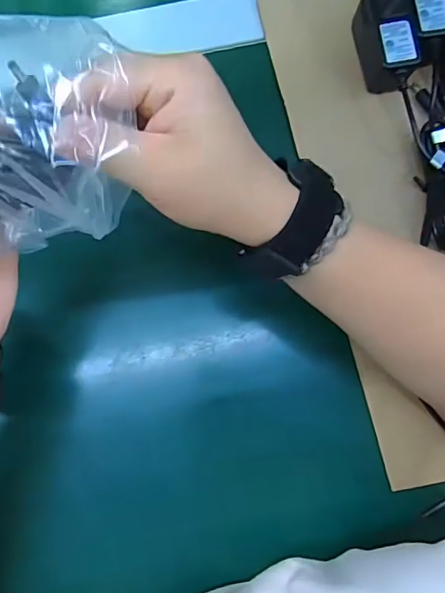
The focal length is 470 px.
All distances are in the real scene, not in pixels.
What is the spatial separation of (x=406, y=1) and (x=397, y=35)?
0.026 metres

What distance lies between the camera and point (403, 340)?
28.6 cm

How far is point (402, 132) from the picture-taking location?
1.197 feet

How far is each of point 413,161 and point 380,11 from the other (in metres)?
0.109

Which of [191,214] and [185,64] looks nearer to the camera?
[185,64]

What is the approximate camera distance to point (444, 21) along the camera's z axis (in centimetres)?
34.1

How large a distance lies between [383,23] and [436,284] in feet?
0.654

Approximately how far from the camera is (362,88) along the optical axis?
1.223 ft

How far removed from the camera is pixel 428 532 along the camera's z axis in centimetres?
31.2

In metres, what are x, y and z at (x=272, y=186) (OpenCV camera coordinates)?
(0.022, -0.050, 0.212)

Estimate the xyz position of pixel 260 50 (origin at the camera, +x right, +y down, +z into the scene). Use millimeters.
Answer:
(30, -201, 378)

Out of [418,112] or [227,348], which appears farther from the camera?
[418,112]

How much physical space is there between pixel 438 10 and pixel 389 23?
37 millimetres

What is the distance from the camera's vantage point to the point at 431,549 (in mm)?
228

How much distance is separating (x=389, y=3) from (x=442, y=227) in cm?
16.0

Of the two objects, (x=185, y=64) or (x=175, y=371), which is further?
(x=175, y=371)

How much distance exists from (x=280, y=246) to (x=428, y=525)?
0.218 meters

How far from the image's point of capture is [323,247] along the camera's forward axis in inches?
8.78

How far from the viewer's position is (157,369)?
0.330 m

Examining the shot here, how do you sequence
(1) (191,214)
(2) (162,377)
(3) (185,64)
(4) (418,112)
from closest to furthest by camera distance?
(3) (185,64), (1) (191,214), (2) (162,377), (4) (418,112)

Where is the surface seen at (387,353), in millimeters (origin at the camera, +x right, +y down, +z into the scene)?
(99, 34, 292)

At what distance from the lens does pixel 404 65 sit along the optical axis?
0.338 meters

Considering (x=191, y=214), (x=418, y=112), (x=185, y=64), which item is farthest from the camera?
(x=418, y=112)
